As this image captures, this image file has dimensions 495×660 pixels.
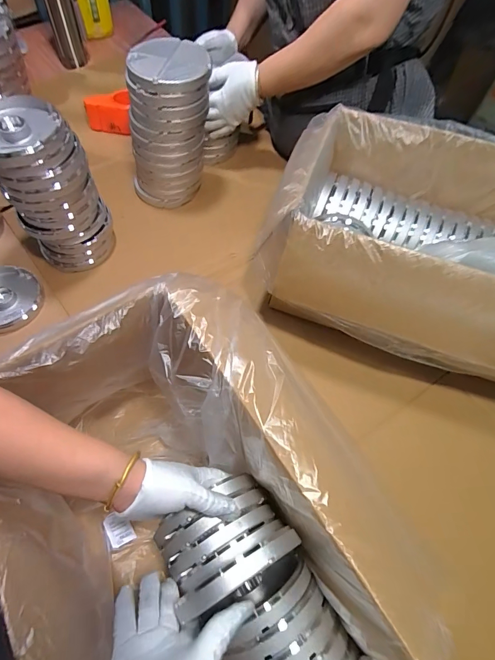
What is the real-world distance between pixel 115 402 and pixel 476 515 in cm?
56.0

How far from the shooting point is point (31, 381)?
0.349 m

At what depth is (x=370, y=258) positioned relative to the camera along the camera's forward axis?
0.488m

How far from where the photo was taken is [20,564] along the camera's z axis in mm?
267

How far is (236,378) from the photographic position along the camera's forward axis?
0.348m

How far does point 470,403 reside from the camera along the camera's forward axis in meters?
0.605

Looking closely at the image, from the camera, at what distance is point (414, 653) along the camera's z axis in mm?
254

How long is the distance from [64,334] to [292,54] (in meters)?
0.614

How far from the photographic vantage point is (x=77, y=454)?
0.960 ft

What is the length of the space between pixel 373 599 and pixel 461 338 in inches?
14.18

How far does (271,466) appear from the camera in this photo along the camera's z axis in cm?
32.8

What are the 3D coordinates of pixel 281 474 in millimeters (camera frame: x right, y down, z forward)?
(29, 139, 320)

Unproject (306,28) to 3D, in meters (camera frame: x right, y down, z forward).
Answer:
(0.086, -0.471, 0.660)

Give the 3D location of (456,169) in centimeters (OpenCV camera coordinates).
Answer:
(31.9, -23.7, 63.5)

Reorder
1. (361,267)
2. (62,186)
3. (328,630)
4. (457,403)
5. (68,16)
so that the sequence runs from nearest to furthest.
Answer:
(328,630) < (361,267) < (62,186) < (457,403) < (68,16)

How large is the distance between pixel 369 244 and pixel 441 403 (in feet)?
0.986

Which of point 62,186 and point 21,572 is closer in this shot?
point 21,572

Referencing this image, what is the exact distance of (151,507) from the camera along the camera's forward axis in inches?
12.21

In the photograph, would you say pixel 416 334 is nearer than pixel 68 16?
Yes

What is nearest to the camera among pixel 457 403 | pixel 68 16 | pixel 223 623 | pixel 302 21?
pixel 223 623

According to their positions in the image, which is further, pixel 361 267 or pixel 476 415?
pixel 476 415

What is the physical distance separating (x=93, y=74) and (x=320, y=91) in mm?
607

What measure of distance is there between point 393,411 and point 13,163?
665mm
